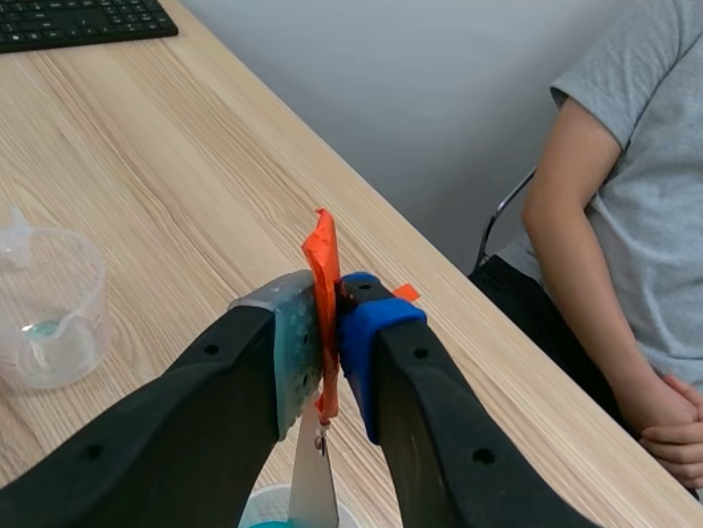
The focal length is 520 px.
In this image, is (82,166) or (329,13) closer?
(82,166)

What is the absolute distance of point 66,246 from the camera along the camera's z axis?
14.70 inches

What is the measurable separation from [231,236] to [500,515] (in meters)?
0.481

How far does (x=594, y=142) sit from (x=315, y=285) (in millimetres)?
685

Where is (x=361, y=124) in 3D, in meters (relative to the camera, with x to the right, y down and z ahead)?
(0.019, -0.255, 0.958)

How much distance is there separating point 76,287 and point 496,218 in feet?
2.279

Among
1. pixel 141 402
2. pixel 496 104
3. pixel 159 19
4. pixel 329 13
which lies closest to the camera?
pixel 141 402

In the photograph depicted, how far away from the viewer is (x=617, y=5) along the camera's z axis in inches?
30.41

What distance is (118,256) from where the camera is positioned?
0.471m

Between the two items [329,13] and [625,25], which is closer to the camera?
[625,25]

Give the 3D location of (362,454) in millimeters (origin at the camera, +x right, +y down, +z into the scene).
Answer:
(9, 149, 401)

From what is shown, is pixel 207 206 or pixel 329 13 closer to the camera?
pixel 207 206

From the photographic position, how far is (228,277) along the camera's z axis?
1.587ft

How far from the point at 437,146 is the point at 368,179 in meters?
0.154

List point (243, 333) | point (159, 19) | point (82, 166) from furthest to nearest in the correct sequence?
point (159, 19) → point (82, 166) → point (243, 333)

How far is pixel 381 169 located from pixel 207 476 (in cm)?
97.9

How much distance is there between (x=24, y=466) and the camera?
1.141ft

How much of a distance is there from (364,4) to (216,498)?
840 millimetres

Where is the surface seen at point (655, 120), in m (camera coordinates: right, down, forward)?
(0.396, -0.188, 0.654)

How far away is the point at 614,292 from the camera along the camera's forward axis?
2.199 feet

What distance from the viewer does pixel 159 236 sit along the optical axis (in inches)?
19.53

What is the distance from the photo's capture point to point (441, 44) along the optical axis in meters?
0.839

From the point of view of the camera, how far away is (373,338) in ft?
0.327
